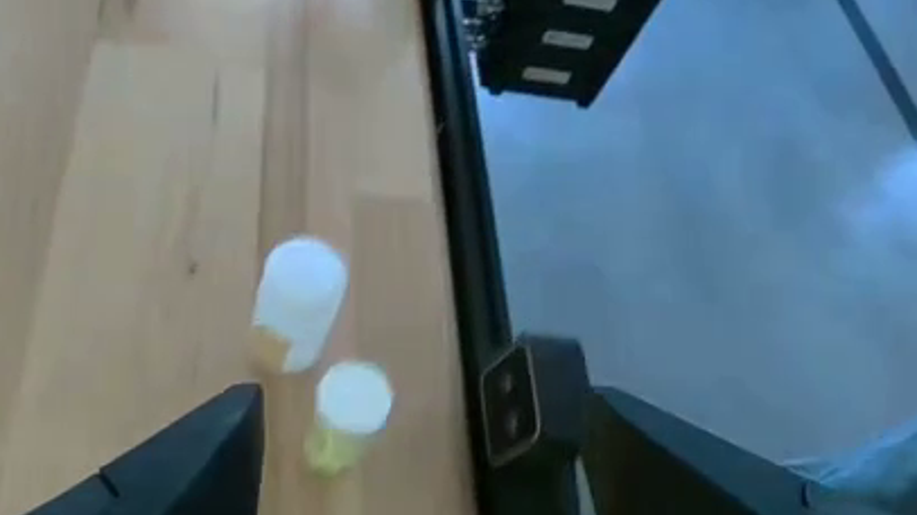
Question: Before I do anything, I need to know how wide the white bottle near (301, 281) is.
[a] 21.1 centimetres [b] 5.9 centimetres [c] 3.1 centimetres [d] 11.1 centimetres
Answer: [c] 3.1 centimetres

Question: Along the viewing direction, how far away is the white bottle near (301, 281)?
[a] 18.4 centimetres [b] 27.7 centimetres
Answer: [b] 27.7 centimetres

